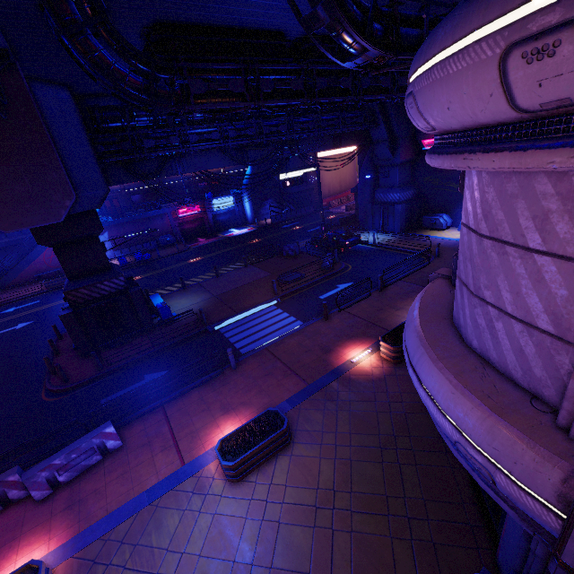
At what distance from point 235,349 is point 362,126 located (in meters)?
20.5

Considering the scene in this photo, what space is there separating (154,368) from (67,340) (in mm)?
8194

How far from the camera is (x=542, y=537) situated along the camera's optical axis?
148 inches

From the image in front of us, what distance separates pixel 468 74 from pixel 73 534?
1242cm

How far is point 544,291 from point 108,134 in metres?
18.1

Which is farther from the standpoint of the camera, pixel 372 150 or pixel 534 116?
pixel 372 150

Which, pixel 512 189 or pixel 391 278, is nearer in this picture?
pixel 512 189

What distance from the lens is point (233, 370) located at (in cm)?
1284

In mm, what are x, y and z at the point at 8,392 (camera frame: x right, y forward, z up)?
(-13926, 14352, -5270)

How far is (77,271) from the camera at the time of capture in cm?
1567

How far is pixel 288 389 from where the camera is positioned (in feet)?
37.0

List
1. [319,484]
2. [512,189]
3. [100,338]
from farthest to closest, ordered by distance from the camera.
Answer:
[100,338] → [319,484] → [512,189]

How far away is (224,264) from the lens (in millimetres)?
28141

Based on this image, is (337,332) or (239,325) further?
(239,325)

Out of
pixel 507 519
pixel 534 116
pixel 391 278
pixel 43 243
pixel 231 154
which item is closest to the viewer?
pixel 534 116

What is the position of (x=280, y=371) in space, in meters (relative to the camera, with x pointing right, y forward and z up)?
(-0.29, 12.30, -3.63)

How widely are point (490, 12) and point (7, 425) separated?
1863 centimetres

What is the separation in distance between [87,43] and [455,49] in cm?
908

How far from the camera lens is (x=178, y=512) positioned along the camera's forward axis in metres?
7.77

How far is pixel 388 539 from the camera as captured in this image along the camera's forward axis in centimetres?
654

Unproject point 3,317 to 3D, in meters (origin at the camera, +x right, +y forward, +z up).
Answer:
(-24.05, 24.31, -2.55)

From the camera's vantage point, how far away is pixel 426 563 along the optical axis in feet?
19.9

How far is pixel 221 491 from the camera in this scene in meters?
8.11
